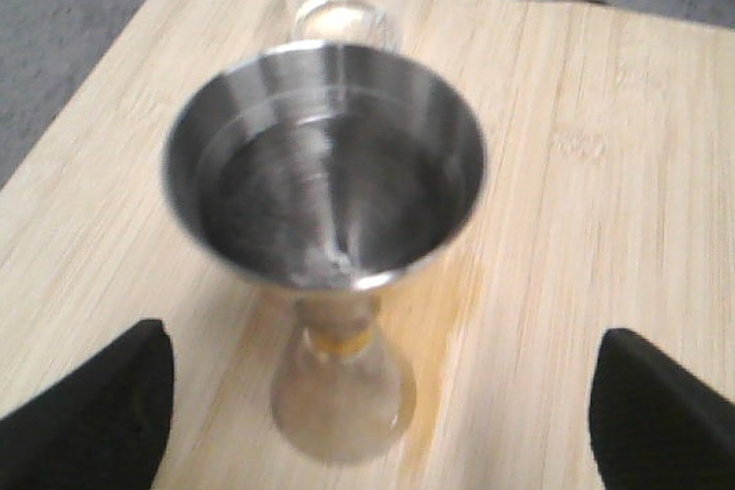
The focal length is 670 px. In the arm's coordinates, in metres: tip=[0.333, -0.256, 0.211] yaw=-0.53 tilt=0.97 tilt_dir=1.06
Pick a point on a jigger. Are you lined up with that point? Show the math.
Jigger: pixel (325, 161)
Spot straight below the gripper: (381, 471)
Error right in the image ≈ -0.013 m
Error up in the image ≈ 0.035 m
Image right, in the arm's axes = (cos(yaw), sin(yaw)) = (cos(-0.53), sin(-0.53)) = (0.863, -0.506)
Image up, in the arm's axes = (-sin(yaw), cos(yaw)) = (0.506, 0.863)
Move = error right × image right + error up × image up = -0.013 × (0.863, -0.506) + 0.035 × (0.506, 0.863) = (0.006, 0.037) m
New position = tip + move = (0.333, -0.256) + (0.006, 0.037) = (0.339, -0.219) m
Length of the move = √(0.006² + 0.037²) = 0.037 m
Lined up (within 0.02 m)? 0.037 ≥ 0.02, so no
